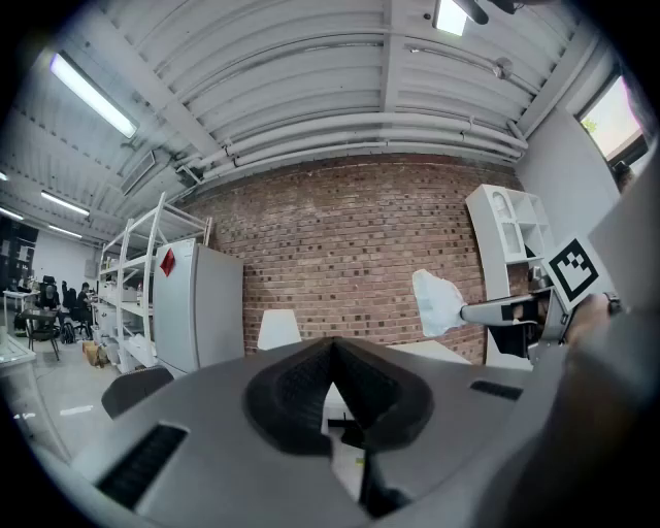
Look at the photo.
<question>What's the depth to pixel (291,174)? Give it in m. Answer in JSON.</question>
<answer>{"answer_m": 1.48}</answer>
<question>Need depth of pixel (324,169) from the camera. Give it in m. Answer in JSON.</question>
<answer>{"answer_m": 1.44}</answer>
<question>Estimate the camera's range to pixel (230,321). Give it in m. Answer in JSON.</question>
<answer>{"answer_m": 1.04}</answer>
